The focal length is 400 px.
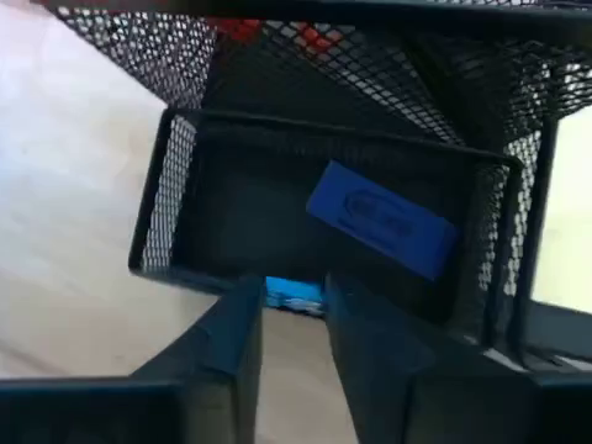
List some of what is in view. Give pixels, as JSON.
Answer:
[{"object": "organizer", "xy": [168, 185]}]

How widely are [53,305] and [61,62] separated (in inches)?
4.13

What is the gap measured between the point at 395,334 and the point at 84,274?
136 mm

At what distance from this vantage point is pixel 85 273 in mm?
159

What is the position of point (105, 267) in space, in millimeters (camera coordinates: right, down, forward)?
(-78, 18, 159)

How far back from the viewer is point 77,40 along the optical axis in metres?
0.168

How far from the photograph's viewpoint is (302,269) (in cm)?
14.8

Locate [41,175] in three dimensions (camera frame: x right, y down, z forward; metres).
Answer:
(-0.110, -0.020, 0.165)

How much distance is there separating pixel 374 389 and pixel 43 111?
173mm

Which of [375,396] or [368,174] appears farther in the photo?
[368,174]

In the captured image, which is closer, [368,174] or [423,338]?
[423,338]

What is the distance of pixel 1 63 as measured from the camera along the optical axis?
0.170 meters

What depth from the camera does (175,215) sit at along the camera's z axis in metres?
0.151

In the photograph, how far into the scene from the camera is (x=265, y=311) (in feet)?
0.499

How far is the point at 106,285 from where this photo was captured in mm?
158

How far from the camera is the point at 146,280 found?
157 mm
